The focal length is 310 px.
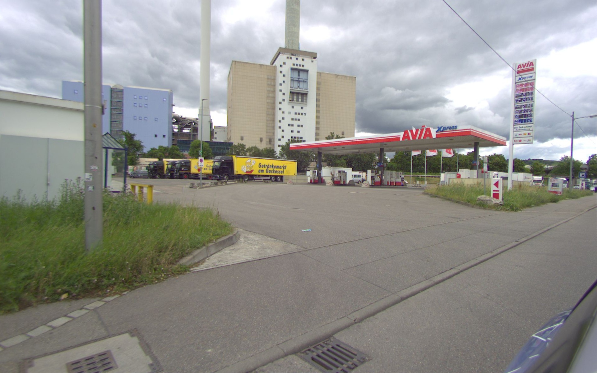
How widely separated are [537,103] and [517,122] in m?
1.68

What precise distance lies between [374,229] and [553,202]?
57.1 ft

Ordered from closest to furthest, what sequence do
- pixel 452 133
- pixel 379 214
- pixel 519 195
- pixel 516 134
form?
1. pixel 379 214
2. pixel 519 195
3. pixel 516 134
4. pixel 452 133

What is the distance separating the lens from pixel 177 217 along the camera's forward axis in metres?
6.29

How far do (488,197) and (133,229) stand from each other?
16598 millimetres

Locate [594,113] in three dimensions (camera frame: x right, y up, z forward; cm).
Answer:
(2836, 635, 2920)

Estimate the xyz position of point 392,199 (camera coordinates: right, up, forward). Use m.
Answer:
(5.81, -0.96, 18.30)

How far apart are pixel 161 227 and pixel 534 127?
88.5 ft

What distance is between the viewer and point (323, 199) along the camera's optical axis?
61.1 ft

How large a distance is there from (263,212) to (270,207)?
2370mm

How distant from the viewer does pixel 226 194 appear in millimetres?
22314

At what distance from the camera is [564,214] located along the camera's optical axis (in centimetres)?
1379

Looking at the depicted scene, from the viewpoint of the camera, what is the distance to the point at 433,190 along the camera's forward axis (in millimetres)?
22237

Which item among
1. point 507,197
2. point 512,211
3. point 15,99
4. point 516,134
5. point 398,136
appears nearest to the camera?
point 15,99

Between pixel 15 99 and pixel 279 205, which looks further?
pixel 279 205

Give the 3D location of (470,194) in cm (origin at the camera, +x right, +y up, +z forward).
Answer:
(1012, -62, 1778)

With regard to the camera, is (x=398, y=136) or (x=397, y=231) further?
(x=398, y=136)

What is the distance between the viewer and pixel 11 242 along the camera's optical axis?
12.6 feet

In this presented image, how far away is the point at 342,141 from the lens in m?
36.3

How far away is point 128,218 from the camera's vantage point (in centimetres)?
548

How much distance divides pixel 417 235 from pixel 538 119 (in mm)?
21826

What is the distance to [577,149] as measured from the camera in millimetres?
30188

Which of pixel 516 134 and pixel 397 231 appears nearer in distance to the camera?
pixel 397 231
